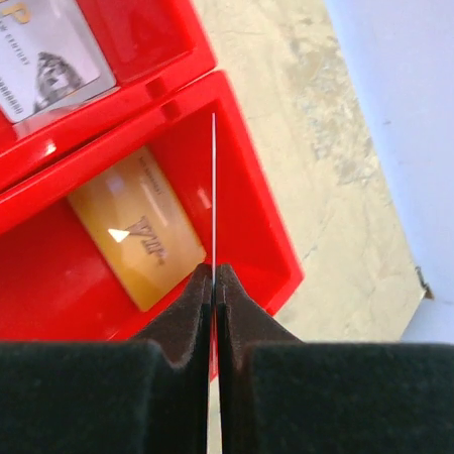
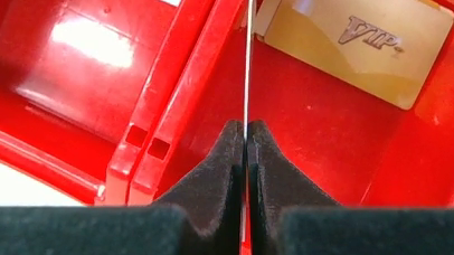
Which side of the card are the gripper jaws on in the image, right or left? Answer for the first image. right
